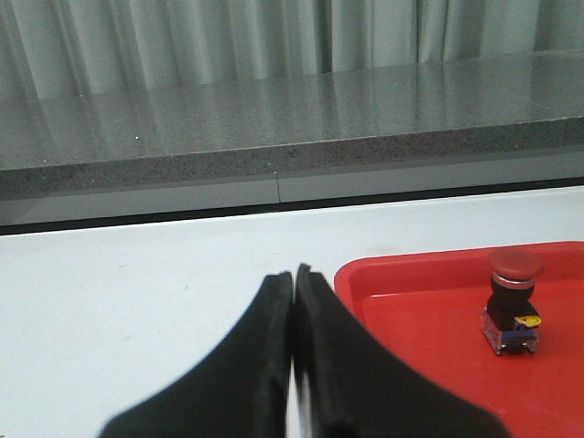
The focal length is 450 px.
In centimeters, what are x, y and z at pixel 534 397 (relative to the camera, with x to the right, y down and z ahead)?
(16.7, 13.6, 31.4)

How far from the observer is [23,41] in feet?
3.387

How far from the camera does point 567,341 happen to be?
0.359 meters

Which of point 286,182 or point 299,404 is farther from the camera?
point 286,182

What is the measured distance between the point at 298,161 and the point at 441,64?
2.143 ft

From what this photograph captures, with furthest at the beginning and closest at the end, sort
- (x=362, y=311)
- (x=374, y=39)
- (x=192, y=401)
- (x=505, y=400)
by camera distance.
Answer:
1. (x=374, y=39)
2. (x=362, y=311)
3. (x=505, y=400)
4. (x=192, y=401)

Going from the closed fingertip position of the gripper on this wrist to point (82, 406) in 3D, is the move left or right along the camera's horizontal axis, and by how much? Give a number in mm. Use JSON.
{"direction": "left", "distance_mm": 160}

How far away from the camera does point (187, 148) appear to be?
0.616m

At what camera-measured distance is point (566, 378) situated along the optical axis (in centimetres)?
32.6

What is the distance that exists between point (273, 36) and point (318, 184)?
1.998ft

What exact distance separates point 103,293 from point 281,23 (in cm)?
82.4

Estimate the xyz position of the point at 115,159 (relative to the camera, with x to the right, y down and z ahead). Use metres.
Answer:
(-0.235, -0.055, 0.601)

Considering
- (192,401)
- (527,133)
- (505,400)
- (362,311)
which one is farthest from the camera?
(527,133)

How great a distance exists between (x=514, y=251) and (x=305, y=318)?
0.303m

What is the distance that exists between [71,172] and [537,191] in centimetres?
63.0

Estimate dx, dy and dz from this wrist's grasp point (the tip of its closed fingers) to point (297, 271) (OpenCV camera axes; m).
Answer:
(0.006, 0.042, 0.358)

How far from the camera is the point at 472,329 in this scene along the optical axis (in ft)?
1.250

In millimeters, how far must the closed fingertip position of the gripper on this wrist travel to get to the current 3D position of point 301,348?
14

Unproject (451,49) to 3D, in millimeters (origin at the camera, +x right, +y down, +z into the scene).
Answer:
(387, -369, 1106)

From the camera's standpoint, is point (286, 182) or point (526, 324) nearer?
point (526, 324)

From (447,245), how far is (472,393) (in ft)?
0.706

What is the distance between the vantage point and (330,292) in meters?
0.101

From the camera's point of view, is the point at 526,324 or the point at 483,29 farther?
the point at 483,29

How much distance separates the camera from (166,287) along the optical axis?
480 millimetres

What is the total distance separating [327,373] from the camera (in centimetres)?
6.7

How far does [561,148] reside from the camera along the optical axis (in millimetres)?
588

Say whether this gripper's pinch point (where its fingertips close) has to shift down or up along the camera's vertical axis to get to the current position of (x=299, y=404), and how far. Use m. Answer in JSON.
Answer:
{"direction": "down", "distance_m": 0.028}
